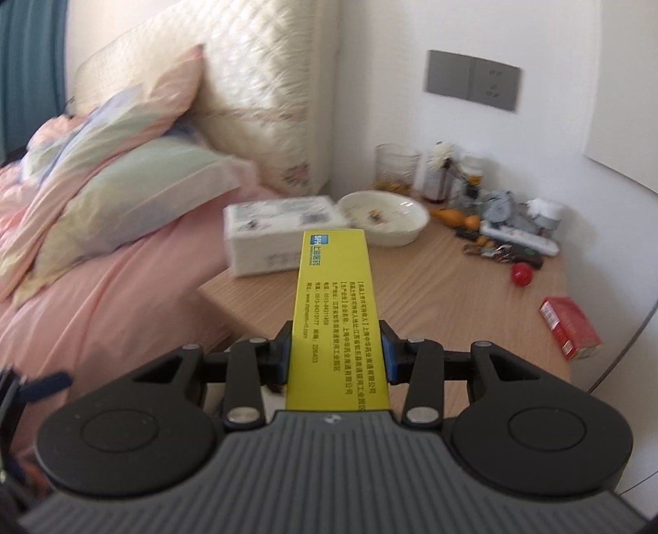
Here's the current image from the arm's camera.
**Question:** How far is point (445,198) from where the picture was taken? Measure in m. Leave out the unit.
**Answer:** 0.539

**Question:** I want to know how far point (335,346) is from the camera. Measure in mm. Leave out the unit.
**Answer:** 114

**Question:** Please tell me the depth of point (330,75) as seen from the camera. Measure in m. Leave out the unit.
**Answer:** 0.544

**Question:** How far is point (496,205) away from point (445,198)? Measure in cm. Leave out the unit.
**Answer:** 10.8

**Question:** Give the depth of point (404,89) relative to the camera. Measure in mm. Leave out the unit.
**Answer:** 515

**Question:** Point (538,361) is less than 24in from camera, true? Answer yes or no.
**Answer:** yes

